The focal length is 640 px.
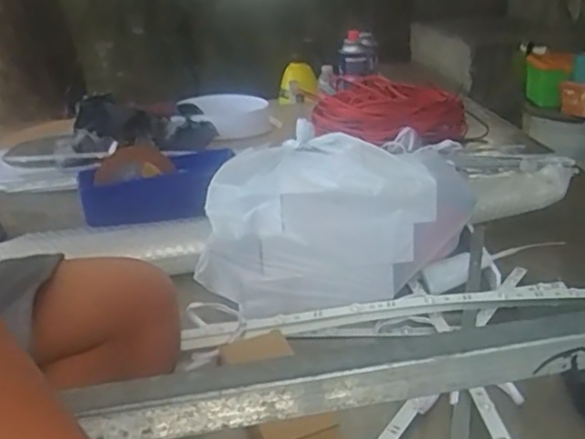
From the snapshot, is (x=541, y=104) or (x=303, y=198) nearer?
(x=303, y=198)

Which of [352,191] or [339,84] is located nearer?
[352,191]

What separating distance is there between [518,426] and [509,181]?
1.283 feet

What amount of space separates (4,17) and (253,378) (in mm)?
1963

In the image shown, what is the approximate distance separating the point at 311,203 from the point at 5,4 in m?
1.623

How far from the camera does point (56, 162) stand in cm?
119.0

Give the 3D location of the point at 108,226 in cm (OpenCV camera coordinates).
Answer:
(-22.6, 0.9, 83.7)

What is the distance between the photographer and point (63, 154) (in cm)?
118.2

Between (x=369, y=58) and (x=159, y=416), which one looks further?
(x=369, y=58)

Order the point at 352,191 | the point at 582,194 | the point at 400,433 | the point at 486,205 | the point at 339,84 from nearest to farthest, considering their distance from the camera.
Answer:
1. the point at 400,433
2. the point at 352,191
3. the point at 486,205
4. the point at 582,194
5. the point at 339,84

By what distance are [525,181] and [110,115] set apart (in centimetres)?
84.7

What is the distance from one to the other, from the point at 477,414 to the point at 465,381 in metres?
0.250

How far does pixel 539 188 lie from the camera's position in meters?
0.804

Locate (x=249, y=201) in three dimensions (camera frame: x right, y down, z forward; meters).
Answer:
(-0.044, -0.019, 0.689)

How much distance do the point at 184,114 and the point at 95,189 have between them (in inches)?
18.12

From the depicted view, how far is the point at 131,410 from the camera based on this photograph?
27.0 cm

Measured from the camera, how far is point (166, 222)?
0.820 m

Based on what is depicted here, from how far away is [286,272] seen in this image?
2.259ft

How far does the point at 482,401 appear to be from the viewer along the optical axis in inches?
20.09

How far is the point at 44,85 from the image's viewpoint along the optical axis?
2.017 m

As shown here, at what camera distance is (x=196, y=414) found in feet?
0.894

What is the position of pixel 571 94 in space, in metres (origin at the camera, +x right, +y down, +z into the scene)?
(1.056, -0.472, 2.310)

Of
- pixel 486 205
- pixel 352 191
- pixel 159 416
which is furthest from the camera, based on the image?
pixel 486 205
